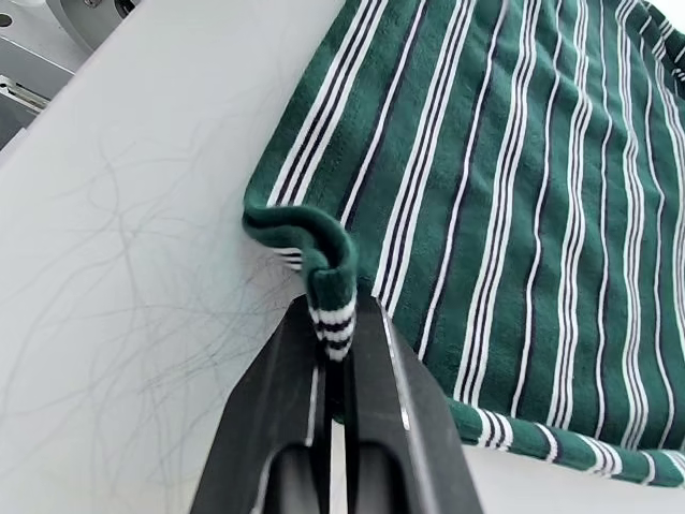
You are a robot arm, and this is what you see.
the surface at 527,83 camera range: 17 cm
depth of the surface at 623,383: 12 cm
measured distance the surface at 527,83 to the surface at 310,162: 13 cm
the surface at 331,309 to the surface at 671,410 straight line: 16 cm
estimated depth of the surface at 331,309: 6 cm
